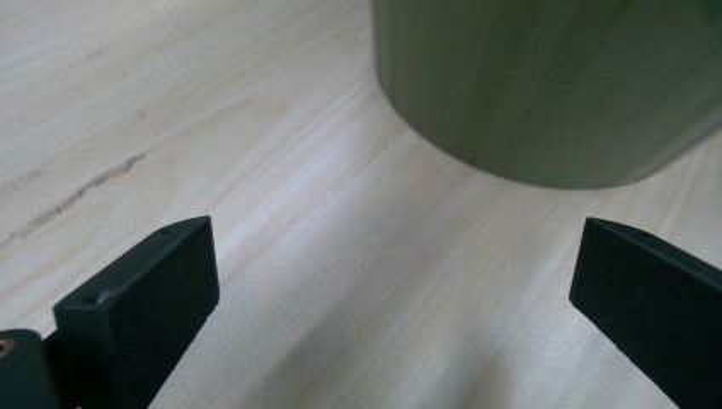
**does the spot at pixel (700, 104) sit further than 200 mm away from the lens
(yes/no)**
No.

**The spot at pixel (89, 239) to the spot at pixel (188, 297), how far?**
97 mm.

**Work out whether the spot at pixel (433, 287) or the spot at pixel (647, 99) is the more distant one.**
The spot at pixel (433, 287).

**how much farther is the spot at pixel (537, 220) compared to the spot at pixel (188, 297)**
72 mm.

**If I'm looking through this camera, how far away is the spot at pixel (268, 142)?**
163 mm.

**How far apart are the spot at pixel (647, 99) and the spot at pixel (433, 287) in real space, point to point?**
85 mm.

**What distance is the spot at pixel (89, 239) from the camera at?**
139 mm.

